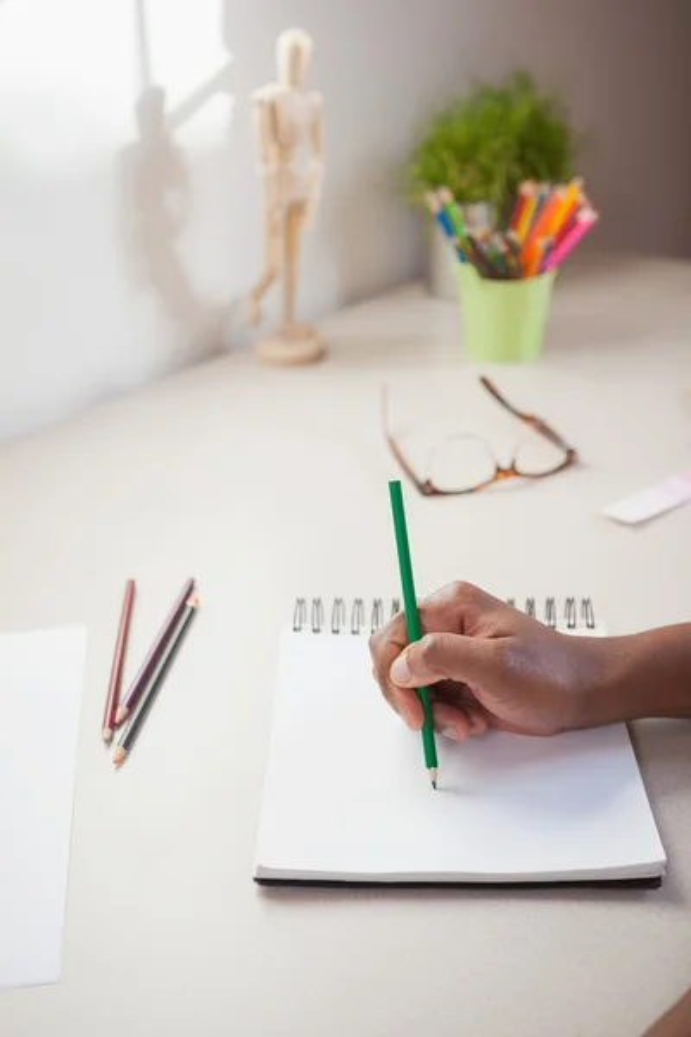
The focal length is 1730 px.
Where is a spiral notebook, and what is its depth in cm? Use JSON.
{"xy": [475, 799], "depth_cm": 81.7}
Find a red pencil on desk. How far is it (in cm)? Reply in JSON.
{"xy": [118, 664], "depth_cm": 91.2}
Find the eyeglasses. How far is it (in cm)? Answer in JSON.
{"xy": [481, 458], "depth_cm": 114.1}
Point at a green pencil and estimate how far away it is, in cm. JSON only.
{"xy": [413, 616], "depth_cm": 86.1}
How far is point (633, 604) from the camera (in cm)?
96.0
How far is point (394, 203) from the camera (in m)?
1.54
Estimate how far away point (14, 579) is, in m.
1.00
